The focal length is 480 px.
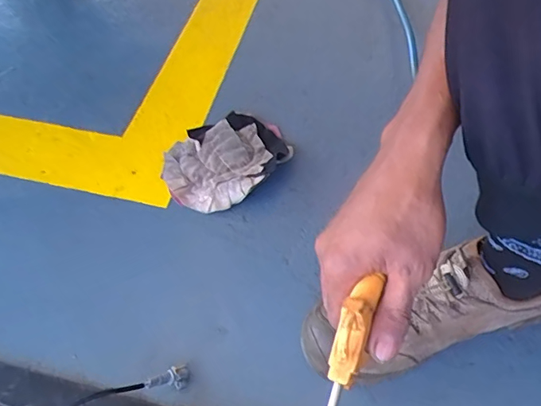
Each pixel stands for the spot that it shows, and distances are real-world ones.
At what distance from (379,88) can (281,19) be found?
0.252m

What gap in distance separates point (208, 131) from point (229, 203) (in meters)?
0.136

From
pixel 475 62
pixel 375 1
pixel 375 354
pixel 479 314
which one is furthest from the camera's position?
pixel 375 1

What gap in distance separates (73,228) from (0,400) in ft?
0.702

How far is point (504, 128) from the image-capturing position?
0.307m

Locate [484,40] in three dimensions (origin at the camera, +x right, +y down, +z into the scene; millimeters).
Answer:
(117, -89, 262)

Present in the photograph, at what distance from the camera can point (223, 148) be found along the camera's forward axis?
2.174 feet

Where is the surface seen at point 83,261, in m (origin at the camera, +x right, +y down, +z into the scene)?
(-0.232, 0.073, 0.593)

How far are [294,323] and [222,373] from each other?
95 mm

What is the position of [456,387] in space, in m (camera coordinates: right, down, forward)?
(0.192, 0.190, 0.494)

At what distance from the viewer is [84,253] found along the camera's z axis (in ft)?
1.969

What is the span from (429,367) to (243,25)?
0.664 meters

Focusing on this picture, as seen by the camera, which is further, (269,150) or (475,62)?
(269,150)

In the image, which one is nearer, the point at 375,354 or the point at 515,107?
the point at 515,107

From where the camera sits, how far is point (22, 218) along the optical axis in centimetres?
62.7

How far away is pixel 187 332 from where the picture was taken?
533 millimetres

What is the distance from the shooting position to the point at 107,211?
630 mm

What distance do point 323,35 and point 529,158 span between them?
632 millimetres

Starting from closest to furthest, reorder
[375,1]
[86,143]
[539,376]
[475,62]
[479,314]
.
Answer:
1. [475,62]
2. [479,314]
3. [539,376]
4. [86,143]
5. [375,1]

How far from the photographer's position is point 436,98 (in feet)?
1.109

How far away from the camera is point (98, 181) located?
0.650 meters

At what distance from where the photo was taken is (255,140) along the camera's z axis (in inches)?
27.02

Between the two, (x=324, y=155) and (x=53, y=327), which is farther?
(x=324, y=155)
